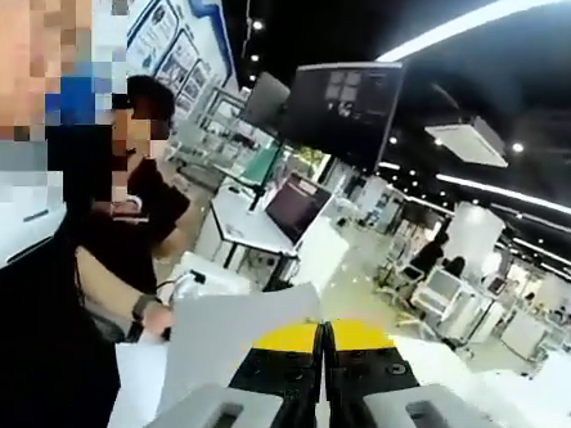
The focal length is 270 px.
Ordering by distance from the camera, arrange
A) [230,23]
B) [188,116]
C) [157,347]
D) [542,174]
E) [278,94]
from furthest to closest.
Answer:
[188,116] → [230,23] → [542,174] → [278,94] → [157,347]

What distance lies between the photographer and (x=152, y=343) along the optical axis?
0.43 meters

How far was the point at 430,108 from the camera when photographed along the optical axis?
3203mm

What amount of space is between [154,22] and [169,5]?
204 mm

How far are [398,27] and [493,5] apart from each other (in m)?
1.38

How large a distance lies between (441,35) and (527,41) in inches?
30.95

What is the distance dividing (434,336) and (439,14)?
366.2cm

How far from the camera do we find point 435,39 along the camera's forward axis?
4.977 feet

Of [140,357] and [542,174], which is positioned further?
[542,174]

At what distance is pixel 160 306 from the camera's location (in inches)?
18.28

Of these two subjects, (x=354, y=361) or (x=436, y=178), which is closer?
(x=354, y=361)

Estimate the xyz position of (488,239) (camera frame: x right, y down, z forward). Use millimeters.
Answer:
(4240, 619, 4551)

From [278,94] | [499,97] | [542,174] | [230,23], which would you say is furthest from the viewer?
[230,23]

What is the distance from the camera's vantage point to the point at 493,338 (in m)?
3.64

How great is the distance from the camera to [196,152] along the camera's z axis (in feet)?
15.58

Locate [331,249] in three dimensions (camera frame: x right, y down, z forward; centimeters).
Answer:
(39.6, 31.8, 234.0)

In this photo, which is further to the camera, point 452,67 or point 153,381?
point 452,67

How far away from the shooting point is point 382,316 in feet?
10.37

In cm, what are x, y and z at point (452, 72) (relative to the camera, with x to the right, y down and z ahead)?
(174.4, -152.0, 220.3)

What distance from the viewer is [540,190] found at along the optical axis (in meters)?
2.88

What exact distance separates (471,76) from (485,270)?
4347mm

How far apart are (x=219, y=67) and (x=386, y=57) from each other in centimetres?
340.4

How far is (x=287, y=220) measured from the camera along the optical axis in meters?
1.02
